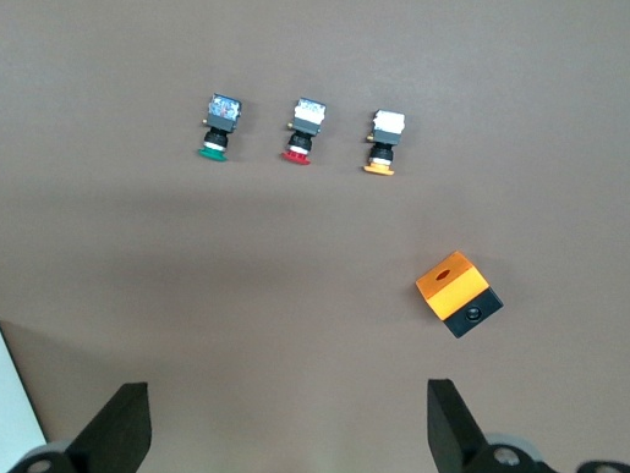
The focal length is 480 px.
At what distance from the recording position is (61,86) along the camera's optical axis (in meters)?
0.60

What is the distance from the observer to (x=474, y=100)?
59.1cm

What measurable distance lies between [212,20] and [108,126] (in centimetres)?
19.1

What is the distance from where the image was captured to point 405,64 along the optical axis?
58.2 centimetres

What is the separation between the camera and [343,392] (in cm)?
68.7

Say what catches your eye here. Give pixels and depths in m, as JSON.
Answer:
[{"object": "table", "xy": [286, 401], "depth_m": 0.692}]

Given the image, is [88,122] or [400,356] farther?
[400,356]

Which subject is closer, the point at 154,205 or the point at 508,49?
the point at 508,49

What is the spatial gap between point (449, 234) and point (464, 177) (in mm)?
77

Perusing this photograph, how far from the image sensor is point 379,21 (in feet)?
1.87

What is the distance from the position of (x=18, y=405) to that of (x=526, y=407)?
0.72m

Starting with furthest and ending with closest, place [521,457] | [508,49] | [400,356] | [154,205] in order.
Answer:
1. [400,356]
2. [154,205]
3. [508,49]
4. [521,457]

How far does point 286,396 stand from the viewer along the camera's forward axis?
0.69m

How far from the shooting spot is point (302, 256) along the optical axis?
64.2 centimetres

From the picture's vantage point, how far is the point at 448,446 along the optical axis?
0.13 meters

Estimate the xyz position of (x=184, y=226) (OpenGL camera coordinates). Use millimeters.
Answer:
(-175, 13, -635)

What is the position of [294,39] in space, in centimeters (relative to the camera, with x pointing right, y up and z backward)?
(-2.6, 24.5, -57.8)

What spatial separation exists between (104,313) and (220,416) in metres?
0.22
